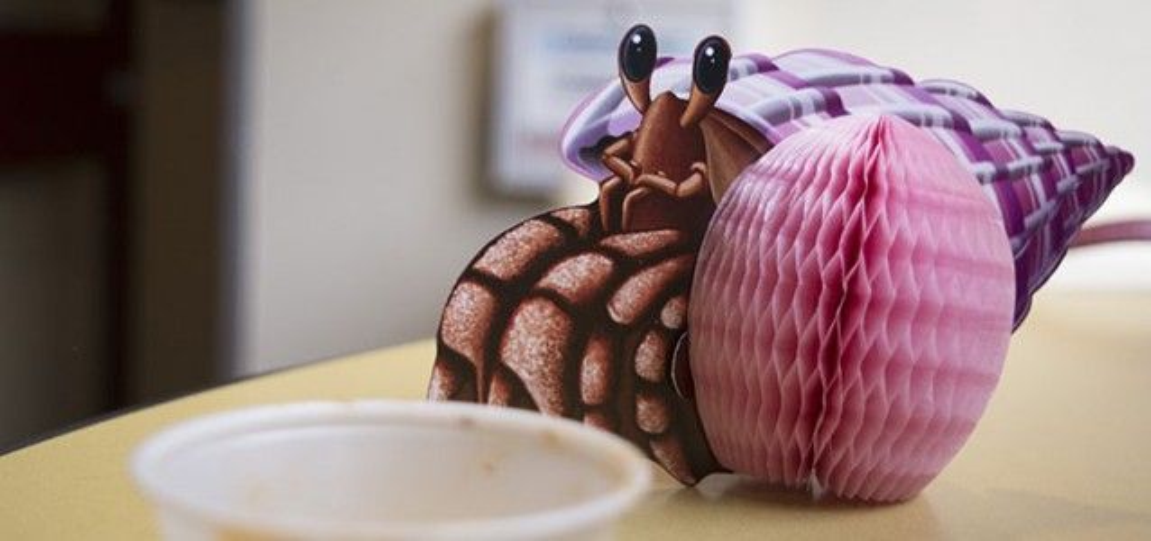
1. Please work out how wide the pink pleated paper is.
A. 0.157 m
B. 0.069 m
C. 0.046 m
D. 0.104 m
D
2. How far apart, point to point, are the pink pleated paper at (848, 311) and the paper crab decoration at (776, 269) (m)?
0.027 m
3. The paper crab decoration — how long is it?
A. 0.509 m
B. 0.238 m
B
